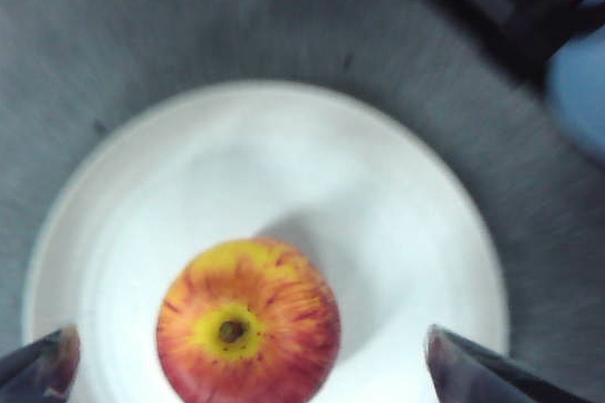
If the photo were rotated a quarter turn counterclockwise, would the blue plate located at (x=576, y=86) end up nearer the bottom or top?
top
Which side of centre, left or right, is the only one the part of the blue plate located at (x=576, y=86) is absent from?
left
